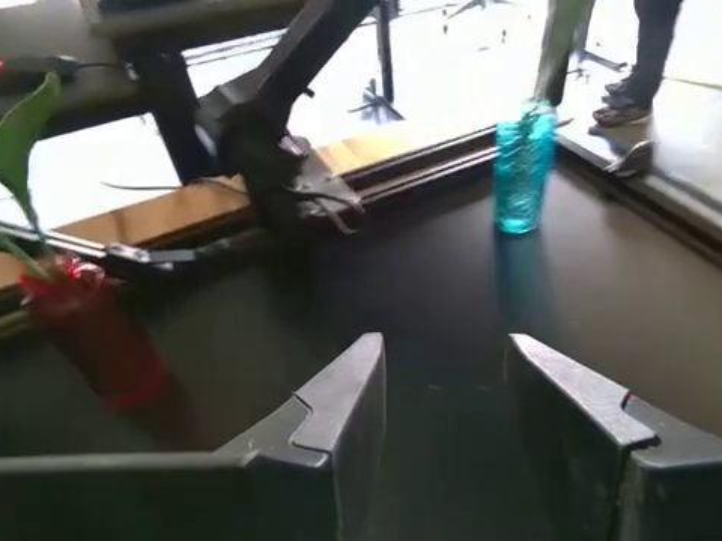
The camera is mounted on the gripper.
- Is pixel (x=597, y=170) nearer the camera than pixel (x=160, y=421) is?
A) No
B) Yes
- A) No
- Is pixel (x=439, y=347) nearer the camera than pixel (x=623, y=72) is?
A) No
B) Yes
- B) Yes
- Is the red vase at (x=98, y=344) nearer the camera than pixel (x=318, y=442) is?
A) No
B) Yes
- A) No
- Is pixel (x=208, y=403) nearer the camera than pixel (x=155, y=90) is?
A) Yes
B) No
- A) Yes
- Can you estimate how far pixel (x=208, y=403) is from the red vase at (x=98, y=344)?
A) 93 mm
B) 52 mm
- A) 93 mm
